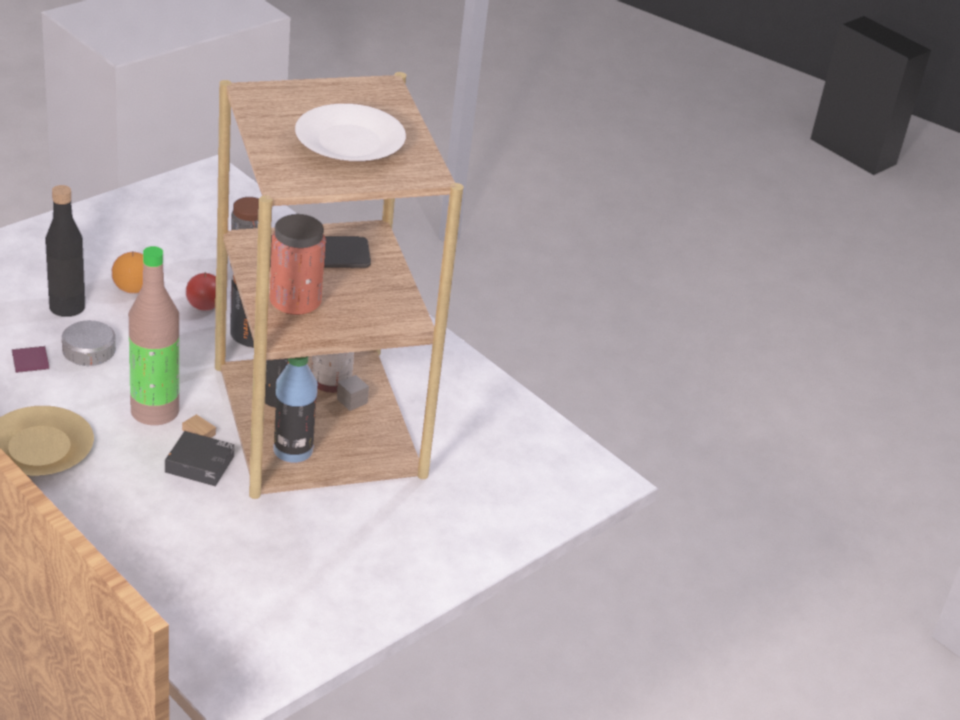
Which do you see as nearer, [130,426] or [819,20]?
[130,426]

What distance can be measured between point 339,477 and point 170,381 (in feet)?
0.983

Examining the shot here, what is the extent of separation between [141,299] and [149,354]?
8.8 centimetres

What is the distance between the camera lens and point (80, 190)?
13.520ft

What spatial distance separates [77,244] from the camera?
9.023 ft

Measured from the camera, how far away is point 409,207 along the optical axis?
15.369 ft

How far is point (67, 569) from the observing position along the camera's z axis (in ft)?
6.764

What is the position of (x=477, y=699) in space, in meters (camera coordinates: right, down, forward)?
(-0.005, 0.664, 3.319)

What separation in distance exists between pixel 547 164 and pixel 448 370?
2.218 metres

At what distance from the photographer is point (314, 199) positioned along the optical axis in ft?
7.335

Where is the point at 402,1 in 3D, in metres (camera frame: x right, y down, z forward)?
(-0.259, -1.200, 5.677)

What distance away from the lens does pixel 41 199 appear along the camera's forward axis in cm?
452.0

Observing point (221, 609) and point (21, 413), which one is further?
point (21, 413)

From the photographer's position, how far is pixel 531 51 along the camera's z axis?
5.494 meters

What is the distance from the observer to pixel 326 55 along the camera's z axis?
532.2 cm

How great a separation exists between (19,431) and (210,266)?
1.754 feet

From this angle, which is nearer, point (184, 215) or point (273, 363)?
point (273, 363)
